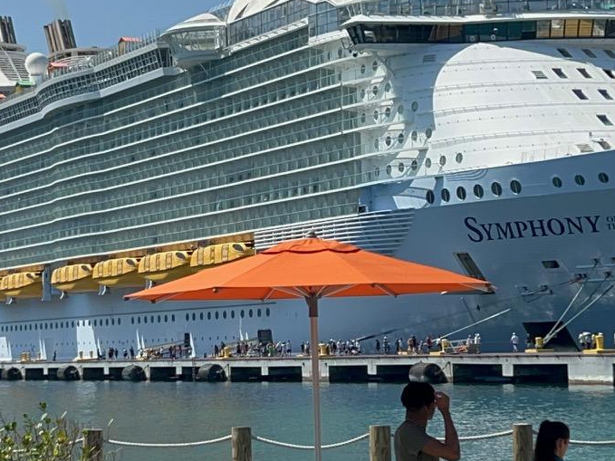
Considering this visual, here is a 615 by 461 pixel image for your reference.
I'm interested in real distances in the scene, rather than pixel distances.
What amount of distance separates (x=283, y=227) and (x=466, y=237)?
9.62 metres

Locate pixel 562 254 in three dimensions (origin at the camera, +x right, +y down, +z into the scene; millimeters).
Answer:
(6373, 587, 35984)

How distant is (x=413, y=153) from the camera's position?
40.7 metres

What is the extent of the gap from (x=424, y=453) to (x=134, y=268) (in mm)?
46823

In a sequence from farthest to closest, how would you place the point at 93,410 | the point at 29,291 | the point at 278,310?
the point at 29,291 → the point at 278,310 → the point at 93,410

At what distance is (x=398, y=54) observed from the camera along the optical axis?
41.9 m

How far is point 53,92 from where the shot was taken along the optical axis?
202 feet

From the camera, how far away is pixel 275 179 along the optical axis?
4717cm

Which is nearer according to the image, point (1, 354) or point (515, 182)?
point (515, 182)

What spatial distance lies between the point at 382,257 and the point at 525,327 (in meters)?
30.3

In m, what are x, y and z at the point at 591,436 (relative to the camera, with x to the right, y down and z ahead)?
(4.61, 3.34, 23.34)

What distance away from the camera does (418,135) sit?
40.6 metres

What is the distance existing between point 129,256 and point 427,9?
60.0ft

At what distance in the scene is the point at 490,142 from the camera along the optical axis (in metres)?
37.5

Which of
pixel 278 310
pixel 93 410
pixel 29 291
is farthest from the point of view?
pixel 29 291

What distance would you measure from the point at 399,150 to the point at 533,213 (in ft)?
21.0

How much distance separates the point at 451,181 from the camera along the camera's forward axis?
38.2 metres

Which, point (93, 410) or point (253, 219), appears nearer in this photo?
point (93, 410)

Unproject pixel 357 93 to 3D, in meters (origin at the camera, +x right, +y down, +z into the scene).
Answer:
(1.51, -4.14, 43.41)

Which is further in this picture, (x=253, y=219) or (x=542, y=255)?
(x=253, y=219)

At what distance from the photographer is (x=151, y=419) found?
31.3 meters

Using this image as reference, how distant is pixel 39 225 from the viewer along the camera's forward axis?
2431 inches

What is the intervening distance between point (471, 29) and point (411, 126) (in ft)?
10.6
